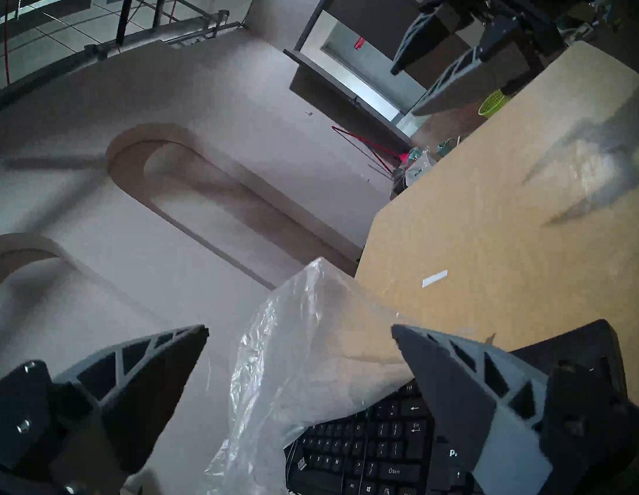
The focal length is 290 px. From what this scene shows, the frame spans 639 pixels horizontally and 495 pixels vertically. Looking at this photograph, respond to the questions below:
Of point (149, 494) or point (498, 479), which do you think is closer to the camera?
point (498, 479)

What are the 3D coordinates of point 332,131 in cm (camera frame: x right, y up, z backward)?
(16.9, 142.8, -344.8)

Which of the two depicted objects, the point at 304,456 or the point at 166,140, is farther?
the point at 166,140

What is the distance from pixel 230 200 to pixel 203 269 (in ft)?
2.501

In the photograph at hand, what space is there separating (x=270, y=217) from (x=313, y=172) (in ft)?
2.037

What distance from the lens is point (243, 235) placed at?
209.6cm

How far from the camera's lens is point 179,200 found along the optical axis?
6.434ft

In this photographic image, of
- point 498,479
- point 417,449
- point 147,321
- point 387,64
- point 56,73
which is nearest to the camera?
point 498,479

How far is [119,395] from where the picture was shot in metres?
0.064

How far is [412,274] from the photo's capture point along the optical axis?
0.448m

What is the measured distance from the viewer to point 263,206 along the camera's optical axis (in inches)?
91.66

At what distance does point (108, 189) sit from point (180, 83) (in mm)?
1321

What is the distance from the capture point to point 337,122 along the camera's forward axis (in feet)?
11.846

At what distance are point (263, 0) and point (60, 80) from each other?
2.969 metres

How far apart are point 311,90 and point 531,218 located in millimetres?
3978

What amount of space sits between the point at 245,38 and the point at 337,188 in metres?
2.809

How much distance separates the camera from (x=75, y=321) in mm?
1284

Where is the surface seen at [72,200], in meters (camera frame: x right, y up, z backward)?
(-1.391, 0.267, -1.384)

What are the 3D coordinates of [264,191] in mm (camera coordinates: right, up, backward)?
(-443, 458, -2285)

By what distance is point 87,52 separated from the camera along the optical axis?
1894 mm

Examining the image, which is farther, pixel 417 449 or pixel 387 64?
pixel 387 64

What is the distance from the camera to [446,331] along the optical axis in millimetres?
313

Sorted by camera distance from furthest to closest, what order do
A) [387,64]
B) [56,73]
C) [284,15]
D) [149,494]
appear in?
1. [387,64]
2. [284,15]
3. [56,73]
4. [149,494]
